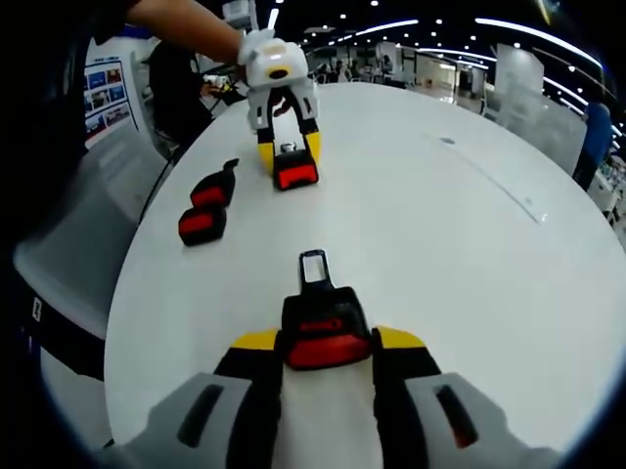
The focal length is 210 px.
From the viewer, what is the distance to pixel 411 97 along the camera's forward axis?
759 mm

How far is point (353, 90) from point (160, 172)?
3.384ft

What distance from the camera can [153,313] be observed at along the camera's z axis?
0.143 m

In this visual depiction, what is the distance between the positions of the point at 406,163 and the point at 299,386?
0.298 meters

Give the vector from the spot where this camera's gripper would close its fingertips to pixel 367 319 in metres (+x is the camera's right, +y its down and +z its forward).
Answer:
(0.028, -0.007, 0.007)

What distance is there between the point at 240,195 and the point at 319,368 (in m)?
0.226

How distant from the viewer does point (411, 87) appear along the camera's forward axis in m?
3.993

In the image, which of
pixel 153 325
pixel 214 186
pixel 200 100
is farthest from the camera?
pixel 200 100

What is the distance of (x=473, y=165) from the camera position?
26.7 centimetres

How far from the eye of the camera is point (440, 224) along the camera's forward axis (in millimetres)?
184

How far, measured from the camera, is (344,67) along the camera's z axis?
410.4 centimetres

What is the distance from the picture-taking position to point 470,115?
1.898 ft

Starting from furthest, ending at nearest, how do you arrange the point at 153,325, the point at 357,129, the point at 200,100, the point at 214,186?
1. the point at 200,100
2. the point at 357,129
3. the point at 214,186
4. the point at 153,325

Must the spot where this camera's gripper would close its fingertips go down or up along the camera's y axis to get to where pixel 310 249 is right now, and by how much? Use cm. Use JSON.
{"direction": "up", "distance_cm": 5.3}

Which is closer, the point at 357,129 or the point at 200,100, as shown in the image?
the point at 357,129

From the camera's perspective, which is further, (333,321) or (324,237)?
(324,237)

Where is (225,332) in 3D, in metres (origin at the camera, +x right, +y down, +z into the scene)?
(-0.071, 0.069, 0.132)

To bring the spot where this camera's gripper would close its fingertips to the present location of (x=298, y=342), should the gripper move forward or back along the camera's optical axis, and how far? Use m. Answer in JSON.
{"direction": "back", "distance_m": 0.023}

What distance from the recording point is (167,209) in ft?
0.865

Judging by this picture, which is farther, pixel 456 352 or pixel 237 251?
pixel 237 251

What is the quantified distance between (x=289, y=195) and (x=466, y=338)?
0.228 metres

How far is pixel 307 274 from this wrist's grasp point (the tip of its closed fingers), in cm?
5.1

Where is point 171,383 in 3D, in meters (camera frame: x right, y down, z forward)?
(-0.116, 0.112, 0.100)

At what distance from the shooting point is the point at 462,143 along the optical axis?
33.8cm

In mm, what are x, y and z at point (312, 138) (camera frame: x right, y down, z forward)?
(-10, -136, 252)

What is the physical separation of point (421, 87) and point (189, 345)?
625.6 cm

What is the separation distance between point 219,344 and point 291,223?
13.2 centimetres
